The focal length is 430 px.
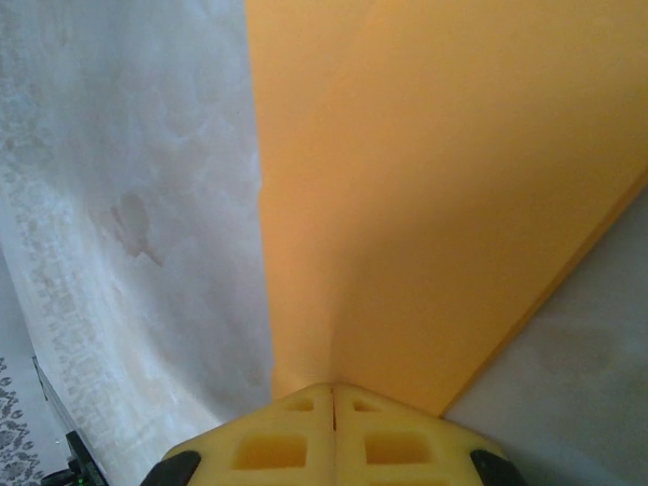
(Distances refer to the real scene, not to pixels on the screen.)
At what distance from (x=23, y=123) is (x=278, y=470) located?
0.939 ft

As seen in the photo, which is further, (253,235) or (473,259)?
(253,235)

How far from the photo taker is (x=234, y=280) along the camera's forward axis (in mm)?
114

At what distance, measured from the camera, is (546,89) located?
4.8 cm

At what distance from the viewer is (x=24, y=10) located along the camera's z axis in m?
0.191

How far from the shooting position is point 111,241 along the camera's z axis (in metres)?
0.188

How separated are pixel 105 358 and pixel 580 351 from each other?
27.6 centimetres

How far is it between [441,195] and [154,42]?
9.1 centimetres

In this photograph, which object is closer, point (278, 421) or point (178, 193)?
point (278, 421)

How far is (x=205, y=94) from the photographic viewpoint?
10.0 centimetres

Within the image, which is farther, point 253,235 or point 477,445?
point 253,235

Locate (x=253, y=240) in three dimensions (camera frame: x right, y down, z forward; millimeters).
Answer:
(-17, -1, 101)

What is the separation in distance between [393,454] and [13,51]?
27.1 cm

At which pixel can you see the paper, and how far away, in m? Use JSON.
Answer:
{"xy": [451, 177], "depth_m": 0.060}

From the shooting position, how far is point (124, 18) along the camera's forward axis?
0.121m

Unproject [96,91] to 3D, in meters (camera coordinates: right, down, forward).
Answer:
(-0.082, -0.055, 0.153)

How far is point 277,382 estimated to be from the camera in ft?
0.359

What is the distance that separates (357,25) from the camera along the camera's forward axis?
6.5cm
